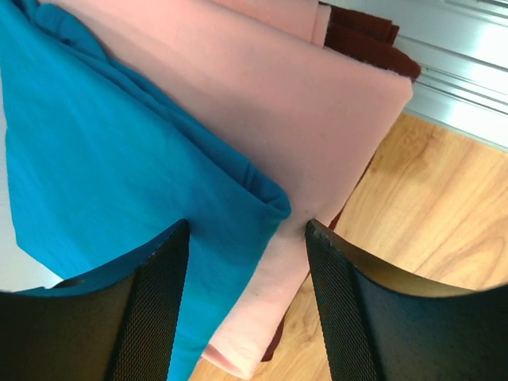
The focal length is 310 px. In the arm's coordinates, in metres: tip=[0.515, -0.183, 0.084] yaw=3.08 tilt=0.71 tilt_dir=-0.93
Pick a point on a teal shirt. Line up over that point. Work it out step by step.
Teal shirt: at (119, 151)
Where the gripper would land: (248, 231)
Error right in the image: about -0.067 m
Error up in the image: about 0.036 m
Image right, in the arm's axes = (cos(yaw), sin(yaw)) = (cos(3.08), sin(3.08)) = (-0.998, 0.062)
Image up, in the arm's axes = (-sin(yaw), cos(yaw)) = (-0.062, -0.998)
Move = error right * image right + error up * image up = -0.067 * (-0.998, 0.062) + 0.036 * (-0.062, -0.998) = (0.065, -0.040) m
New position = tip + move = (0.515, -0.183) + (0.065, -0.040) = (0.580, -0.223) m
Distance to move = sqrt(0.065^2 + (-0.040)^2) = 0.076 m
Lined up before the move (within 0.02 m)? 0.076 >= 0.02, so no
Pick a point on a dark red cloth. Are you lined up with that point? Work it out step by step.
Dark red cloth: at (369, 40)
Where the gripper would land: (248, 231)
Error right in the image: about 0.042 m
Error up in the image: about 0.084 m
Image right, in the arm's axes = (cos(yaw), sin(yaw)) = (cos(3.08), sin(3.08)) = (-0.998, 0.062)
Image up, in the arm's axes = (-sin(yaw), cos(yaw)) = (-0.062, -0.998)
Move = error right * image right + error up * image up = 0.042 * (-0.998, 0.062) + 0.084 * (-0.062, -0.998) = (-0.047, -0.081) m
New position = tip + move = (0.515, -0.183) + (-0.047, -0.081) = (0.468, -0.264) m
Distance to move = sqrt((-0.047)^2 + (-0.081)^2) = 0.094 m
Lined up (within 0.02 m)? 0.094 >= 0.02, so no
